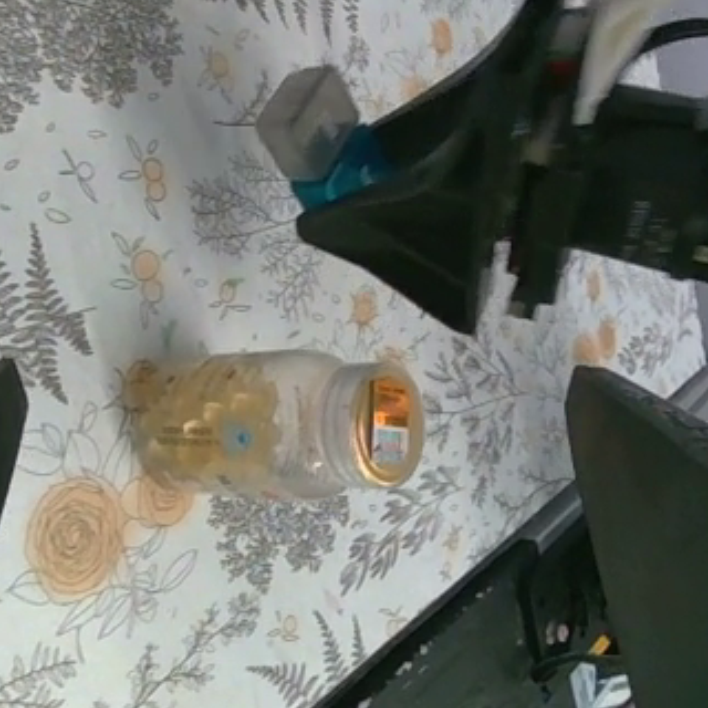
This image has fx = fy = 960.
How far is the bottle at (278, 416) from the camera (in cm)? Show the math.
Real span ≈ 4.7 cm
Endpoints: (278, 352), (278, 498)
Span in the image = 498 - 352 = 146 px
Depth = focal length * real span / span in the image = 960 * 4.7 / 146 = 30.9 cm
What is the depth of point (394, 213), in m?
0.329
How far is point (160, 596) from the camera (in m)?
0.342
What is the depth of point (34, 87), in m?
0.322
